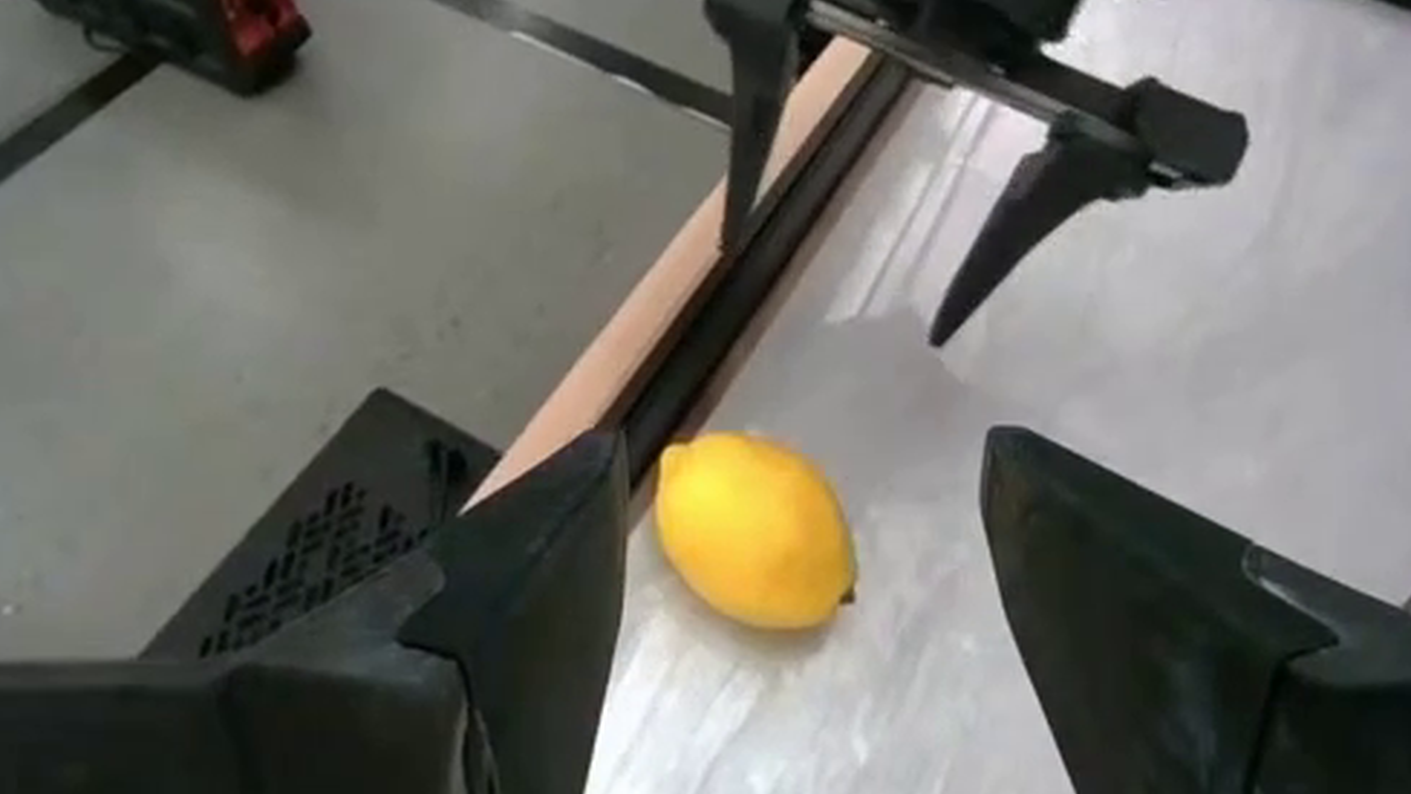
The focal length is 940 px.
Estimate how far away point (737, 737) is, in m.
0.278
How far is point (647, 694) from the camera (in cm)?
28.3
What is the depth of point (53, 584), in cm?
110.1
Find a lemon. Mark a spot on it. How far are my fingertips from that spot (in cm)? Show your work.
Where the fingertips would meet: pixel (806, 476), depth: about 11.0 cm
Lemon: pixel (745, 506), depth: about 27.3 cm
Ahead = object depth - fingertip depth = 27.3 - 11.0 = 16.3 cm
Right of the fingertips: about -0.2 cm
Down from the fingertips: about 3.8 cm
Straight-line distance = sqrt(ahead^2 + right^2 + down^2) = sqrt(16.3^2 + (-0.2)^2 + 3.8^2) = 16.7 cm
